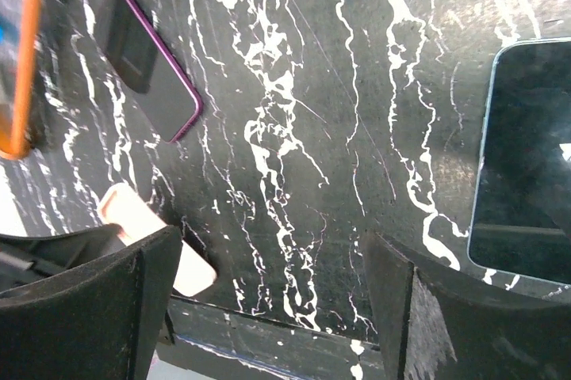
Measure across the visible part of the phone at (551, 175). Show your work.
Physical size ≈ 14.6 cm
Endpoints: (538, 277), (569, 39)
Size in pixels = √((569 - 538)² + (277 - 39)²) = 240 px
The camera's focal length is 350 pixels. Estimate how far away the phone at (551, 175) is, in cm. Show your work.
Distance from the camera = focal length × physical size / size in pixels = 350 × 14.6 / 240 = 21.3 cm
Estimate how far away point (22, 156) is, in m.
0.51
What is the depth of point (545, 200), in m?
0.21
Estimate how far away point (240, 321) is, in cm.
40.9
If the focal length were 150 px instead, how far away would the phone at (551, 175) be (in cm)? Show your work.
Distance from the camera = focal length × physical size / size in pixels = 150 × 14.6 / 240 = 9.1 cm
